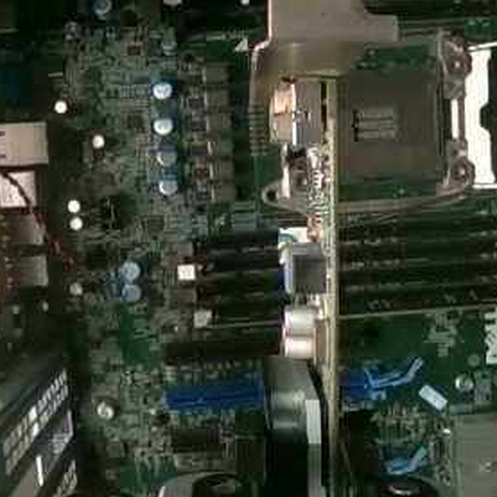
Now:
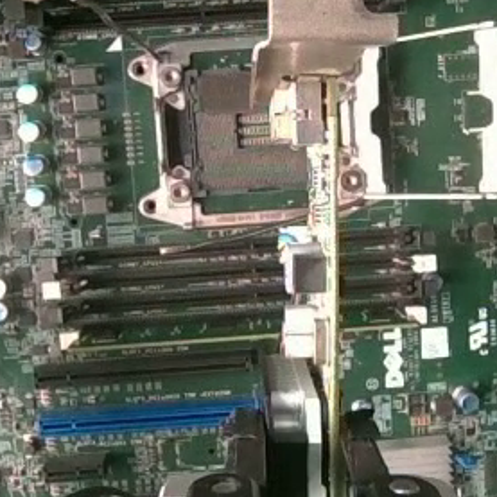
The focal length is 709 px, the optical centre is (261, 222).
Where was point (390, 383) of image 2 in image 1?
[490, 359]
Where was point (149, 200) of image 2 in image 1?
[271, 189]
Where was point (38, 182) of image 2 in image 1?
[169, 172]
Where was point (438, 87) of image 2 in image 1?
out of view
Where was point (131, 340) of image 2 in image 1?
[252, 319]
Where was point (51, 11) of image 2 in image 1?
[184, 14]
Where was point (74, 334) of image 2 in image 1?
[207, 313]
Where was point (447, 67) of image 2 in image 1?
out of view
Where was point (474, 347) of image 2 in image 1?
out of view
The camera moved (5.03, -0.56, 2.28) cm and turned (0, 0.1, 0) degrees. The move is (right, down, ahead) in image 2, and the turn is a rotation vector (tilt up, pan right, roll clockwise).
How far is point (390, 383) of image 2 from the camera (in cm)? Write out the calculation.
Same point in image 1: (490, 359)
Lens distortion: small
Without the rotation = (490, 359) rotated by (0, -0.1, 0) degrees = (489, 359)
Parallax in x = 489 - 390 = 99 px
Pixels from centre = 489 - 261 = 228 px
Depth = (focal length · move right - pixels from centre · move ahead) / parallax = (709 · 5.03 - 228 · 2.28) / 99 = (3566.27 - 519.84) / 99 = 3046.43 / 99 = 30.8 cm
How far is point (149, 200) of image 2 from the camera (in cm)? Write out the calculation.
Same point in image 1: (271, 189)
Lens distortion: small
Without the rotation = (271, 189) rotated by (0, -0.1, 0) degrees = (270, 189)
Parallax in x = 270 - 149 = 121 px
Pixels from centre = 270 - 261 = 9 px
Depth = (focal length · move right - pixels from centre · move ahead) / parallax = (709 · 5.03 - 9 · 2.28) / 121 = (3566.27 - 20.52) / 121 = 3545.75 / 121 = 29.3 cm
